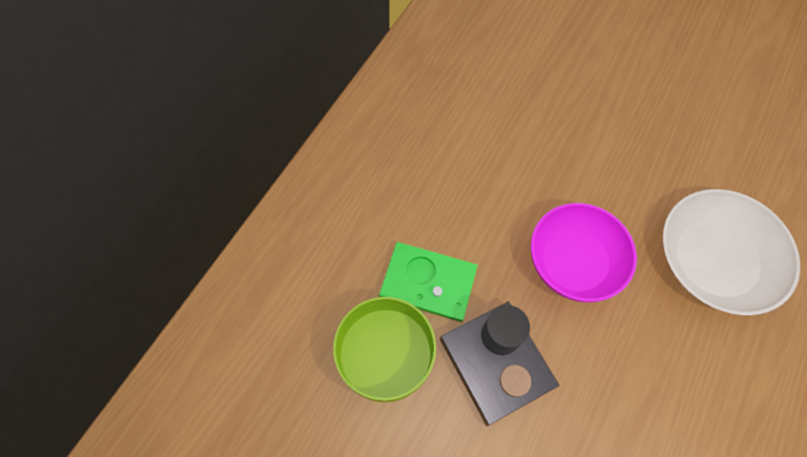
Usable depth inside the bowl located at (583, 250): 2.3 cm
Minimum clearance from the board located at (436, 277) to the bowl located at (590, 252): 4.8 cm
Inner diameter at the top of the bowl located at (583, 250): 8.8 cm
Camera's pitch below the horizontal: 67 deg
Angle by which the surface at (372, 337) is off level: 0 deg
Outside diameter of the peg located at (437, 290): 0.8 cm
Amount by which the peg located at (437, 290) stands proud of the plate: 0.7 cm
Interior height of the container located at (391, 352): 3.1 cm
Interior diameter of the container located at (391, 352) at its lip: 7.9 cm
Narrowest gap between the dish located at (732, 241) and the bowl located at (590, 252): 2.9 cm
